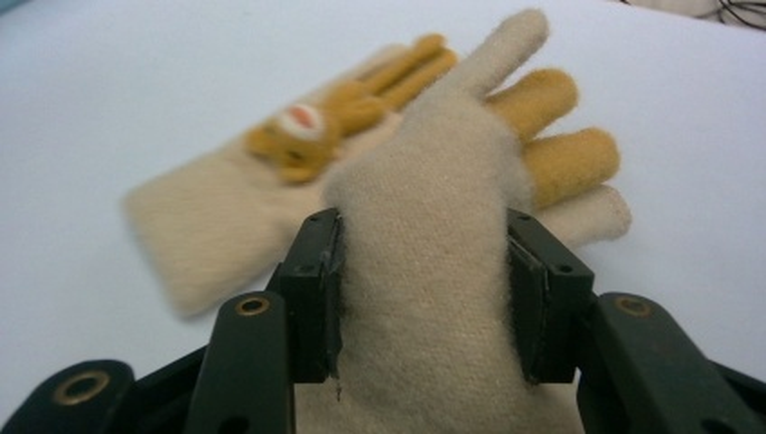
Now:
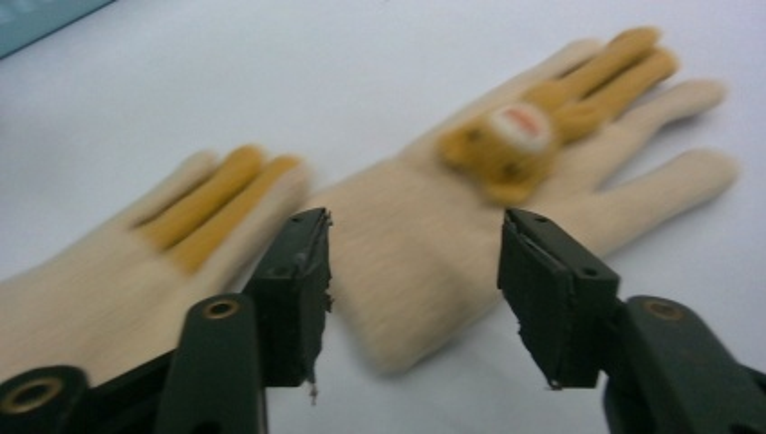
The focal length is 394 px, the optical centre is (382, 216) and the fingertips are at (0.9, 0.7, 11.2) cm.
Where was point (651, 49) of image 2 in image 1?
[438, 50]
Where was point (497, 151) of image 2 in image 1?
[284, 142]
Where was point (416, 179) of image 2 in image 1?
[228, 168]
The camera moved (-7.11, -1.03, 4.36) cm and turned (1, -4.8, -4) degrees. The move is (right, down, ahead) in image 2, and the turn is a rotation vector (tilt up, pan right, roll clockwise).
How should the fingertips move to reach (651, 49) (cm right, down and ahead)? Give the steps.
In image 1: (438, 50)
Lens distortion: small
Corrected for the turn = (438, 50) rotated by (-1, 4.8, 4) degrees = (483, 61)
Disparity in x = 483 - 651 = -168 px
Pixels from centre = 483 - 382 = 101 px
Depth = (focal length * move right - pixels from centre * move ahead) / disparity = (394 * (-7.11) - 101 * 4.36) / (-168) = (-2801.34 - 440.36) / (-168) = -3241.7 / (-168) = 19.3 cm
Right of the camera: about 13.3 cm
Down from the camera: about -8.3 cm
Offset = (right, down, depth) - fingertips = (13.3, -8.3, 19.3) - (0.9, 0.7, 11.2) = (12.4, -9.0, 8.1) cm
Between the fingers? no
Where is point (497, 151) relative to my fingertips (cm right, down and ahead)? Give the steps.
In image 1: (284, 142)
Lens distortion: small
Corrected for the turn = (284, 142) rotated by (-1, 4.8, 4) degrees = (324, 145)
Disparity in x = 324 - 497 = -173 px
Pixels from centre = 324 - 382 = -58 px
Depth = (focal length * move right - pixels from centre * move ahead) / disparity = (394 * (-7.11) - (-58) * 4.36) / (-173) = (-2801.34 - (-252.88)) / (-173) = -2548.46 / (-173) = 14.7 cm
Right of the camera = (x - centre x) * depth / focal length = (497 - 382) * 14.7 / 394 = 4.3 cm
Down from the camera = (y - centre y) * depth / focal length = (151 - 216) * 14.7 / 394 = -2.4 cm
Offset = (right, down, depth) - fingertips = (4.3, -2.4, 14.7) - (0.9, 0.7, 11.2) = (3.4, -3.1, 3.5) cm
Between the fingers? no
